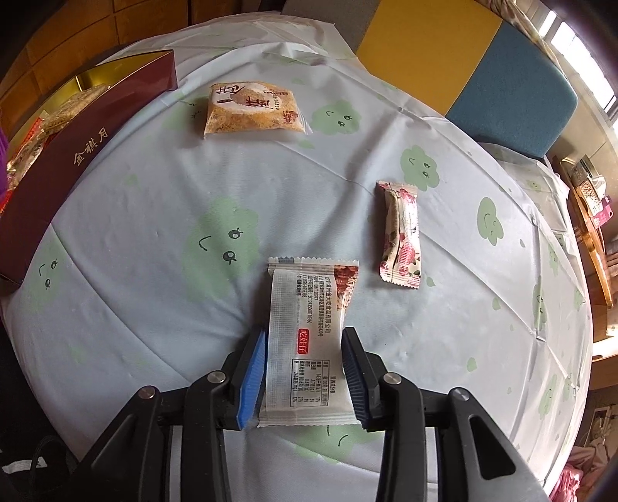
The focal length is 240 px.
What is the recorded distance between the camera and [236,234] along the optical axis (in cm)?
13.7

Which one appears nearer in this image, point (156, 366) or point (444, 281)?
point (156, 366)

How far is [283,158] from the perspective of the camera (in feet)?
0.538

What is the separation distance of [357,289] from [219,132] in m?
0.157

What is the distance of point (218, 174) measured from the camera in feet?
0.488

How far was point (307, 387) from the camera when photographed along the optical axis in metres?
0.105

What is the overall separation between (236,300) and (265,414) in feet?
0.203

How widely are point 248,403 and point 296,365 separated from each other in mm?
39

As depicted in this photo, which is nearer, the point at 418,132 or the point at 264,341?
the point at 264,341

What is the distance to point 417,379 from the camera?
12.6 centimetres

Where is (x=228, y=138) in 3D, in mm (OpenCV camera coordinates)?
(-60, -105, 162)

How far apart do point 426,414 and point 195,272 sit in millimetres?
130

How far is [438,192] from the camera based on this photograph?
18.7cm

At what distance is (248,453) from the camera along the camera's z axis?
95mm

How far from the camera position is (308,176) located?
0.162 meters

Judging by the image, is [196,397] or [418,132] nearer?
[196,397]

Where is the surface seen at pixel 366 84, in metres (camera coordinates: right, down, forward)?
(0.081, -0.239, 0.230)

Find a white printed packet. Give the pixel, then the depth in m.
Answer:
(309, 331), 0.114 m
